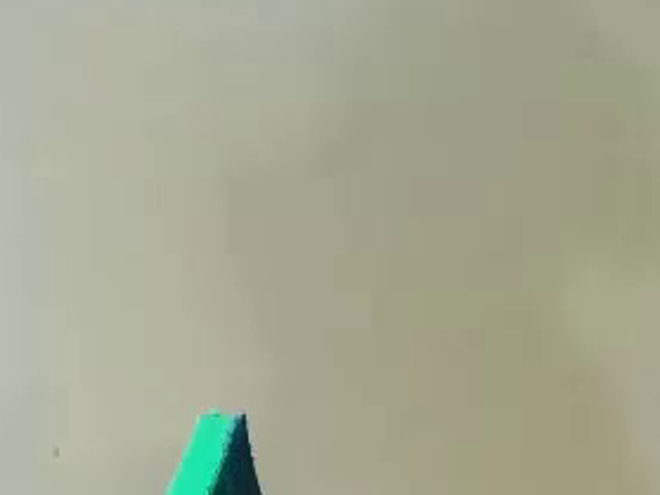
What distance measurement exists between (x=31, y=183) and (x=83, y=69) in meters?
0.052

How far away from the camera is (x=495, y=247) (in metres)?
0.291

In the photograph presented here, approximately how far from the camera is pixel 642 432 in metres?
0.272

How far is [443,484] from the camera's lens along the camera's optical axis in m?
0.292

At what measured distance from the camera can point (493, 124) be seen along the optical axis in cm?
29.3

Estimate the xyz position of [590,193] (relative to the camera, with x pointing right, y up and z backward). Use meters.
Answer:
(0.088, 0.018, -0.282)

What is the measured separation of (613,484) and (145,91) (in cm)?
23.0

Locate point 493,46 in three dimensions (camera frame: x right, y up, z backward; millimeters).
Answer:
(57, 71, -295)

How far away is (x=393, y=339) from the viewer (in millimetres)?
300

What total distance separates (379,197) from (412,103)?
36mm

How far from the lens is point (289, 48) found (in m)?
0.318

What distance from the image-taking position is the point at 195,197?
12.85 inches

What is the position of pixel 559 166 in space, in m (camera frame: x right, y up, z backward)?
(0.078, 0.027, -0.285)

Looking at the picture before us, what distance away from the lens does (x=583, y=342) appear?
0.920ft

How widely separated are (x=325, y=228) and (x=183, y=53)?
0.092m

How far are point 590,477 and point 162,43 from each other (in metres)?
0.230

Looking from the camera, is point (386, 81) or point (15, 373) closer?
point (386, 81)

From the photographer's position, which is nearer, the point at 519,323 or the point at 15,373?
the point at 519,323

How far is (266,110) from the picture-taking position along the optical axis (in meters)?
0.319

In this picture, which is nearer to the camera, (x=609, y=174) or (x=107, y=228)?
(x=609, y=174)

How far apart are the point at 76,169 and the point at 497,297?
0.178 meters

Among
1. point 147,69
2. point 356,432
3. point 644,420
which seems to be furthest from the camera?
point 147,69

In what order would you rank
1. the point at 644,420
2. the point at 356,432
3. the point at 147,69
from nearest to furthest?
the point at 644,420 < the point at 356,432 < the point at 147,69
